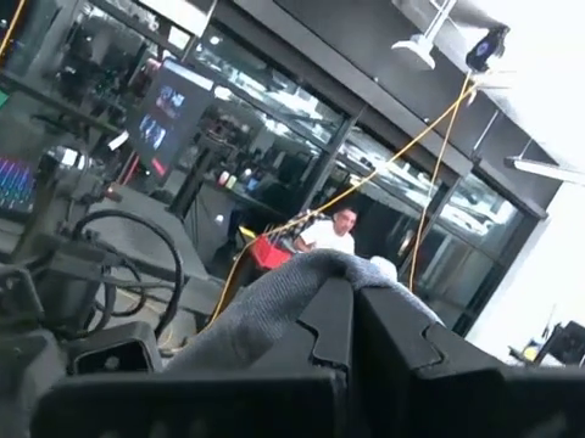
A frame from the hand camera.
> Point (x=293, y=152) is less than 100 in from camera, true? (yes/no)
no
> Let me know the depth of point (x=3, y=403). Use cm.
About 19.7 cm from the camera.
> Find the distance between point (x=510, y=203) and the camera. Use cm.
Estimated at 479.0 cm.
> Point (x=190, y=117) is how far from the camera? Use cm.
110.7 cm, roughly.
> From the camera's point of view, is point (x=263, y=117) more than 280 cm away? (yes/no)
yes
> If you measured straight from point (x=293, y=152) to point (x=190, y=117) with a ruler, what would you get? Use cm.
282.8 cm or so.
